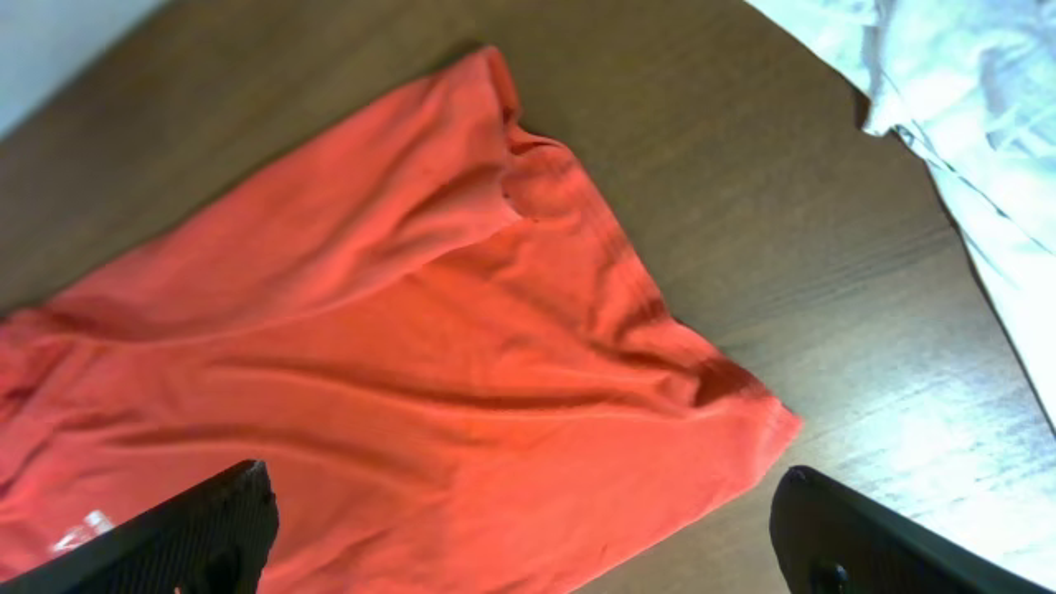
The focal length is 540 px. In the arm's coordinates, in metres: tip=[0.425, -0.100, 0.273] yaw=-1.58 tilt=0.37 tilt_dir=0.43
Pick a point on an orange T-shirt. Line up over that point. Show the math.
Orange T-shirt: at (393, 329)
Where the gripper would land: (591, 307)
Error right in the image ≈ -0.144 m
Error up in the image ≈ -0.020 m
Image right, in the arm's axes = (cos(yaw), sin(yaw)) = (cos(-1.58), sin(-1.58)) = (-0.009, -1.000)
Image up, in the arm's axes = (-sin(yaw), cos(yaw)) = (1.000, -0.009)
Move = error right * image right + error up * image up = -0.144 * (-0.009, -1.000) + (-0.020) * (1.000, -0.009) = (-0.019, 0.144) m
Target = tip + move = (0.425, -0.100) + (-0.019, 0.144) = (0.406, 0.044) m
Length of the move = sqrt((-0.019)^2 + 0.144^2) = 0.145 m
Lined up to begin with (within 0.02 m)? 0.145 >= 0.02, so no
